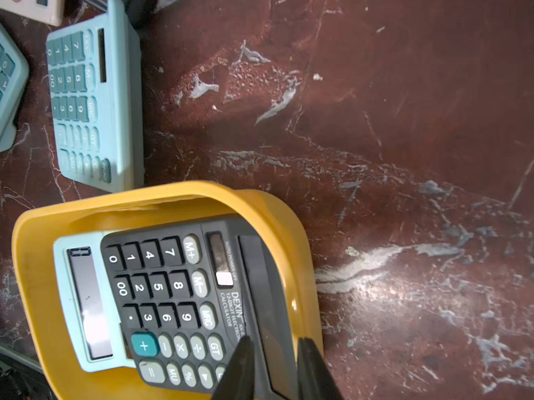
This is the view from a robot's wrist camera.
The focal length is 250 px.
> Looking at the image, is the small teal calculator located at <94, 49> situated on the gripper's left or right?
Going by the photo, left.
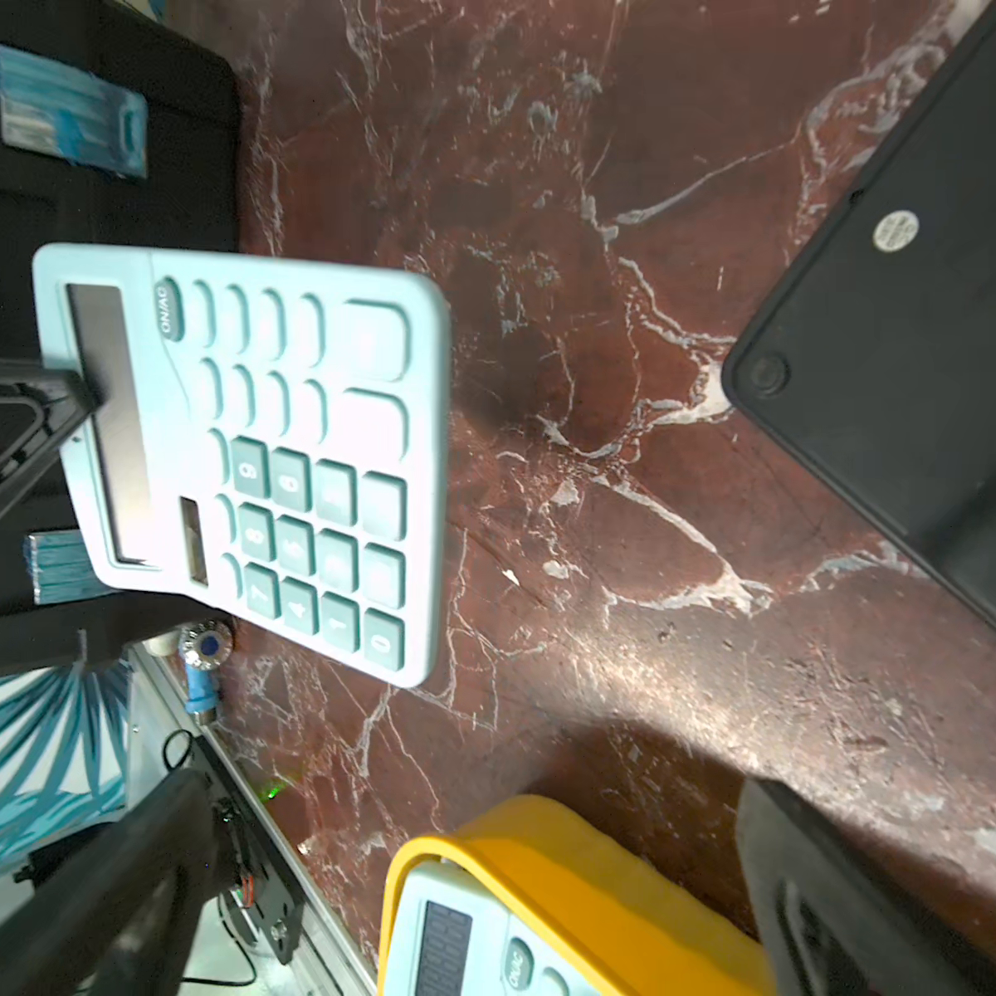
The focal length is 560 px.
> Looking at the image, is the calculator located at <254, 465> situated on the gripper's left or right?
Going by the photo, left.
